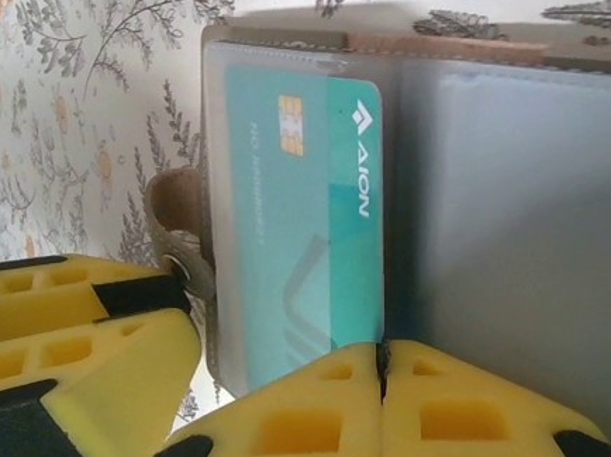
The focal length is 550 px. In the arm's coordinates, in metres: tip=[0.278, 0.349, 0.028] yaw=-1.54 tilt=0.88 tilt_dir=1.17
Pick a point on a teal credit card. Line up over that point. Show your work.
Teal credit card: at (307, 232)
Spot straight below the gripper: (436, 344)
Error right in the image ≈ -0.019 m
Error up in the image ≈ 0.022 m
Image right, in the arm's axes = (cos(yaw), sin(yaw)) = (cos(-1.54), sin(-1.54)) = (0.031, -1.000)
Image up, in the arm's axes = (-sin(yaw), cos(yaw)) = (1.000, 0.031)
Move = error right × image right + error up × image up = -0.019 × (0.031, -1.000) + 0.022 × (1.000, 0.031) = (0.021, 0.020) m
Goal = tip + move = (0.278, 0.349) + (0.021, 0.020) = (0.299, 0.369) m
Length of the move = √(0.021² + 0.020²) = 0.029 m
Already lined up (within 0.02 m)? 0.029 ≥ 0.02, so no
